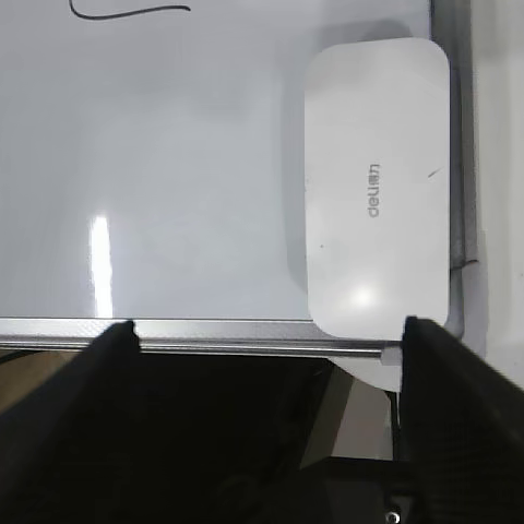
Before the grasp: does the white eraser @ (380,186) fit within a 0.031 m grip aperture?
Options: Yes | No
No
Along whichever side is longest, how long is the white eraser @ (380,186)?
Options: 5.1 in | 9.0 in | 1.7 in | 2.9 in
5.1 in
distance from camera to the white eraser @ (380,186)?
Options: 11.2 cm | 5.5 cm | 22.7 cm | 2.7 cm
22.7 cm
